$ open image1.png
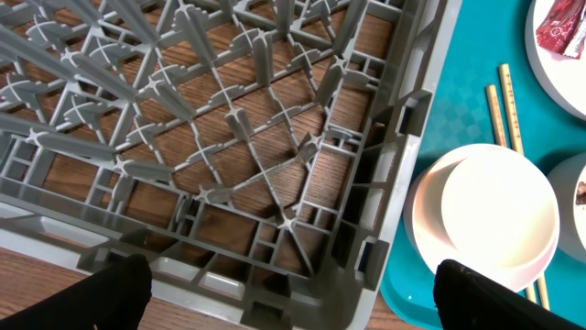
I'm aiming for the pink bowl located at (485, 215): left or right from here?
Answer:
right
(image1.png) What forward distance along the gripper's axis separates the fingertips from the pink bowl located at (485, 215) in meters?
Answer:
0.086 m
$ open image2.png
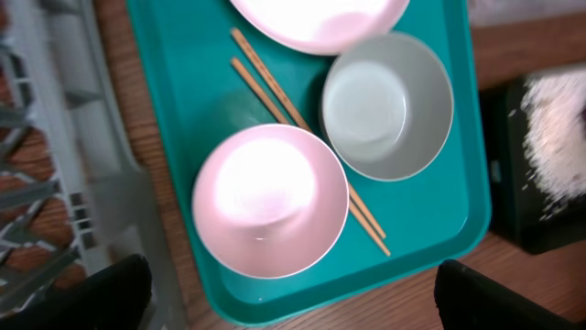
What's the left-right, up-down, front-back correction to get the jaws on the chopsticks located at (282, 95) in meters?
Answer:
left by 0.010 m / up by 0.012 m / forward by 0.193 m
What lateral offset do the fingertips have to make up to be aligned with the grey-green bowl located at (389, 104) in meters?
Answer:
right by 0.092 m
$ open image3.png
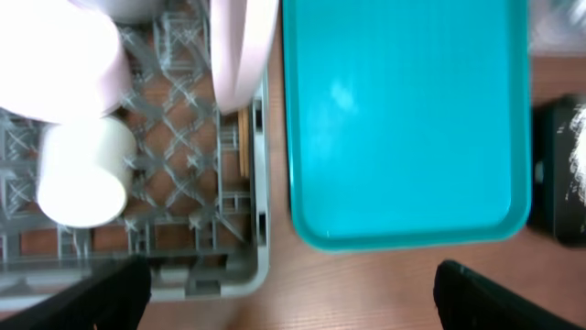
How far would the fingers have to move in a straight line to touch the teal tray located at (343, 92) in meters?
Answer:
0.294 m
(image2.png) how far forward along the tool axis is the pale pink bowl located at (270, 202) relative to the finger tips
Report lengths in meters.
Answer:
0.158 m
